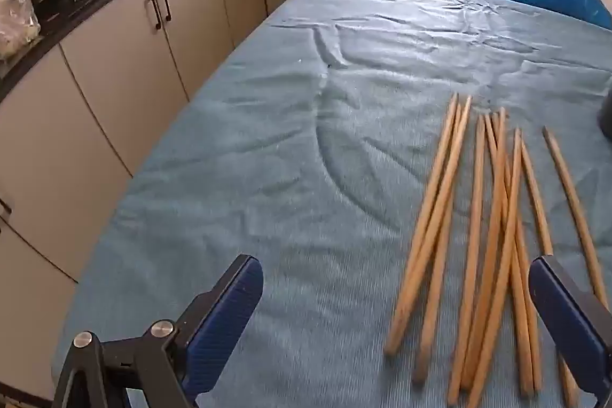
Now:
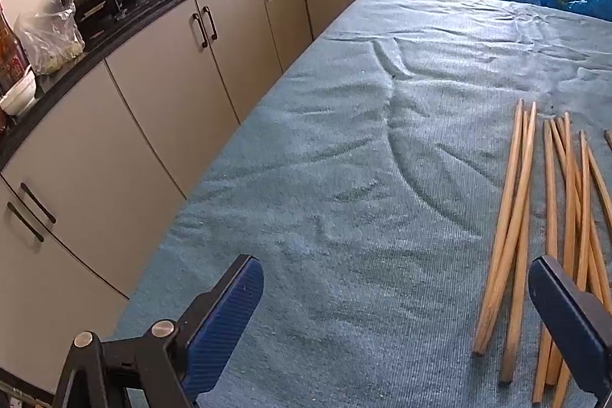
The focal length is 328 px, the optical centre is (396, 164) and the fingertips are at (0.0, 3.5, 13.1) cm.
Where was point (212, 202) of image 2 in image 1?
[146, 194]
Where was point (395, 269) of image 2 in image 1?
[313, 266]
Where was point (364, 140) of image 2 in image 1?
[292, 132]
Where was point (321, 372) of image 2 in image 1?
[242, 366]
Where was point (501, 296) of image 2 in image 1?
[416, 296]
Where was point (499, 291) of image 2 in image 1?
[414, 291]
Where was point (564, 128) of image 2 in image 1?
[498, 123]
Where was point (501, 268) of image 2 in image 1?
[417, 267]
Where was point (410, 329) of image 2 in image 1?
[325, 326]
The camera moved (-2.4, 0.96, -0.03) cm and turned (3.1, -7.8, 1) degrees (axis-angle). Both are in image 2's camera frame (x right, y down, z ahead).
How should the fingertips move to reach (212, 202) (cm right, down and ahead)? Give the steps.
Match in image 1: (146, 194)
Lens distortion: too large to triangulate
Estimated depth ≈ 23.4 cm
Right of the camera ≈ -14.9 cm
Down from the camera ≈ 3.1 cm
Offset = (right, down, depth) − fingertips = (-14.9, 3.1, 23.4) − (0.0, 3.5, 13.1) = (-14.9, -0.4, 10.3) cm
Would the fingertips close on that exact spot? no
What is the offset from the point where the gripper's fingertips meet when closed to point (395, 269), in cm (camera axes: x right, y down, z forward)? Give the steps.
Match in image 1: (313, 266)
Lens distortion: too large to triangulate
Estimated depth ≈ 19.5 cm
Right of the camera ≈ -0.1 cm
Down from the camera ≈ 6.5 cm
Offset = (right, down, depth) − fingertips = (-0.1, 6.5, 19.5) − (0.0, 3.5, 13.1) = (-0.1, 3.0, 6.4) cm
Would the fingertips close on that exact spot? no
